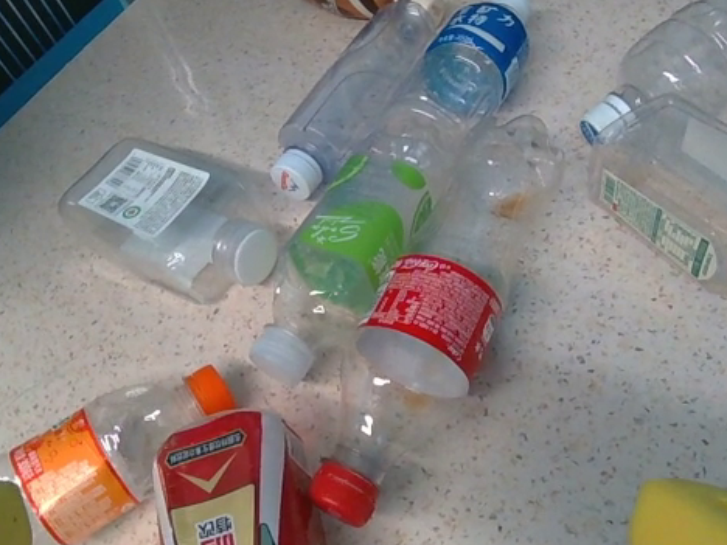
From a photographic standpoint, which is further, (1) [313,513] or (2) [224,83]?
(2) [224,83]

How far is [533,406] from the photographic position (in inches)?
12.23

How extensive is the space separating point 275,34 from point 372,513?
0.478 meters

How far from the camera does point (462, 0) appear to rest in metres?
0.551

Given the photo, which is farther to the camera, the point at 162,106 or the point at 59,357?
the point at 162,106

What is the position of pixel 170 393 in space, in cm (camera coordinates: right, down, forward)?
(-10.5, 6.6, 32.2)

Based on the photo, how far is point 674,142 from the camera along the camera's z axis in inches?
12.58

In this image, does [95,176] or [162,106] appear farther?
[162,106]

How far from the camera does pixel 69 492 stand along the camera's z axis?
0.284 m

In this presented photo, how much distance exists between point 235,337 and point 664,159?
0.259m

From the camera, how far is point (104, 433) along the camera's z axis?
29.6cm

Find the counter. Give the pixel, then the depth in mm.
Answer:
(564, 420), 304 mm

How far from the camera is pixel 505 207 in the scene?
39.2cm

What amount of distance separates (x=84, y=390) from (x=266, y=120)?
0.262m

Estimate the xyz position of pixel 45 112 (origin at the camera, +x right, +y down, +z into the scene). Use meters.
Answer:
(-0.331, -0.167, 0.612)

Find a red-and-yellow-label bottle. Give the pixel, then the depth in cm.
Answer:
[230, 534], 23.7 cm

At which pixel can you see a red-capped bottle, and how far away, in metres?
(427,315), 0.285 metres

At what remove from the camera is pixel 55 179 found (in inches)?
21.03

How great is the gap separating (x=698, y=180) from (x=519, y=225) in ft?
0.338

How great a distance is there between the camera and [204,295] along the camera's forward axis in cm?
39.0
